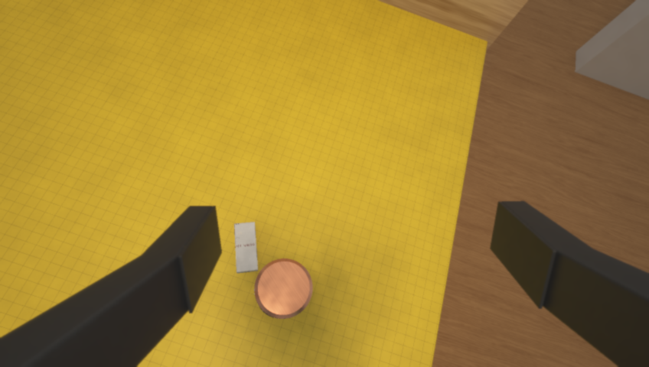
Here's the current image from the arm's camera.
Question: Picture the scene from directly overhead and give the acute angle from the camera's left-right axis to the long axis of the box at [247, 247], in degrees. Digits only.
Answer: 82

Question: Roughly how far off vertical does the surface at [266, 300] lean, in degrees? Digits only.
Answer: 90

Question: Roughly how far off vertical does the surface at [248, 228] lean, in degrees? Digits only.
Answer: 90

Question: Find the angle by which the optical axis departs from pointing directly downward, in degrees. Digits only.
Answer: 22

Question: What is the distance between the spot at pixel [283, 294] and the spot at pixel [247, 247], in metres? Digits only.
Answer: 0.14

